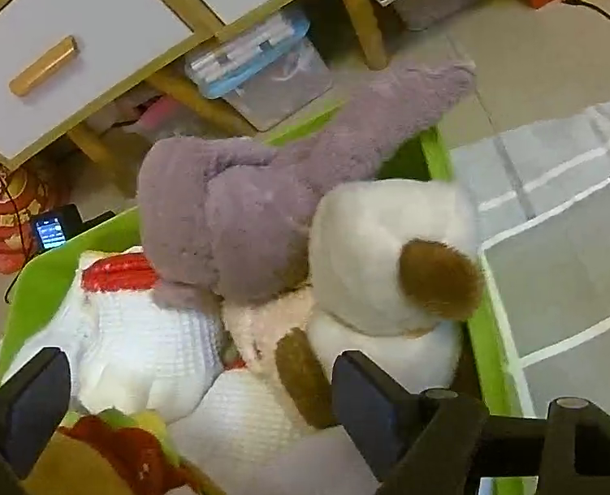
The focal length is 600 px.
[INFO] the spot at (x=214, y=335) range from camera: 25 centimetres
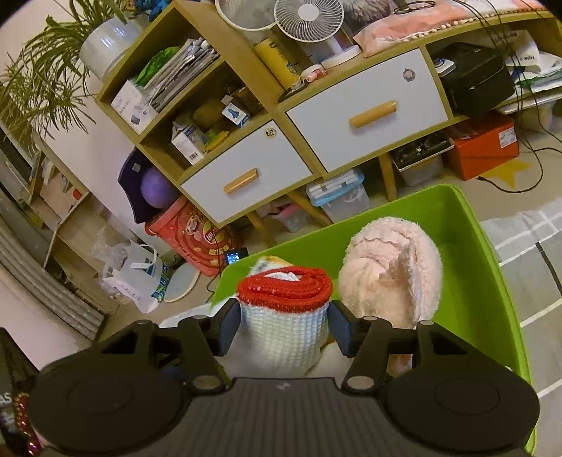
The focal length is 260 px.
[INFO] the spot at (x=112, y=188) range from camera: 117 centimetres
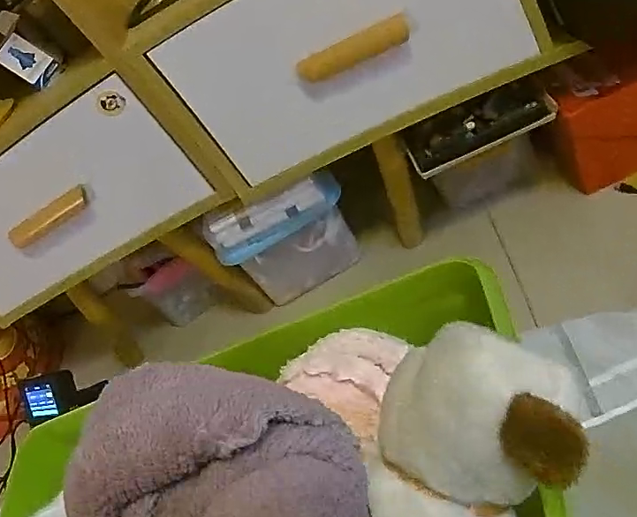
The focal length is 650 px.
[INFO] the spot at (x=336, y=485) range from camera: 11 centimetres
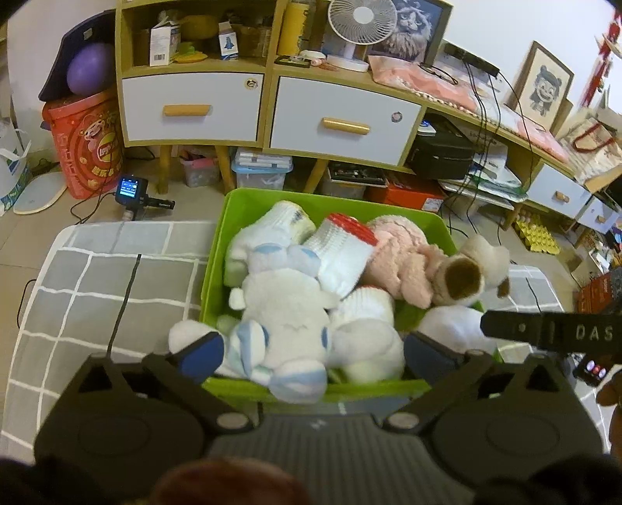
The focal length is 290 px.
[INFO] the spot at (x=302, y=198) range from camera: 31 centimetres
